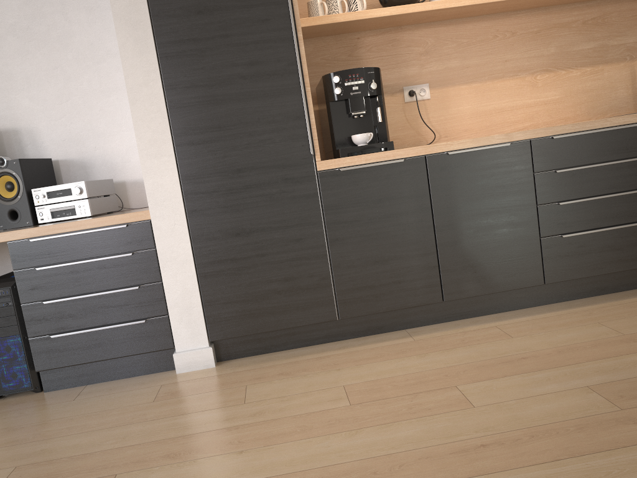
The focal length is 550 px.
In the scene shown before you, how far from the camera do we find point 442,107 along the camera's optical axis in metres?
3.08

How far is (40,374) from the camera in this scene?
250 centimetres

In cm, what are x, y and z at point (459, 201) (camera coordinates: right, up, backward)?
(65, 17, -255)

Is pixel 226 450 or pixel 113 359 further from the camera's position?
pixel 113 359

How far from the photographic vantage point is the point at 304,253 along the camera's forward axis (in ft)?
8.22

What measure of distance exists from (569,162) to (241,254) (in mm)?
1578

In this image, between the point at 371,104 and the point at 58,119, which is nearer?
the point at 371,104

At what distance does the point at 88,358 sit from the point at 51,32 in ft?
5.53

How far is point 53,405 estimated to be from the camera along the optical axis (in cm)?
234

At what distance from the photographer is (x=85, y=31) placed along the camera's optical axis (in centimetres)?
287

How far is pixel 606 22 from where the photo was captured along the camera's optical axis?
3115mm

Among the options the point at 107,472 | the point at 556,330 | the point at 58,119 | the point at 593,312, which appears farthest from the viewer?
the point at 58,119

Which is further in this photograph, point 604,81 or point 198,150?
point 604,81

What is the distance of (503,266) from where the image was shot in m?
2.60

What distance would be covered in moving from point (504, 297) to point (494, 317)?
0.41ft

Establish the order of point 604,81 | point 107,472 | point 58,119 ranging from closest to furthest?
point 107,472 → point 58,119 → point 604,81

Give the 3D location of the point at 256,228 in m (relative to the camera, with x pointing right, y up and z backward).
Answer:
(-0.28, 0.05, -2.47)

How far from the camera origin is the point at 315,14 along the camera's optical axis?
2796mm

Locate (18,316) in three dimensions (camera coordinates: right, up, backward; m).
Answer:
(-1.34, -0.35, -2.46)

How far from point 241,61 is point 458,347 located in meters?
1.53

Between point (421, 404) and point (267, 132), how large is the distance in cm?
131

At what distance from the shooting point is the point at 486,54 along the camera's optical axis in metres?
3.07

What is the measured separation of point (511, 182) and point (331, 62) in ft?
3.84
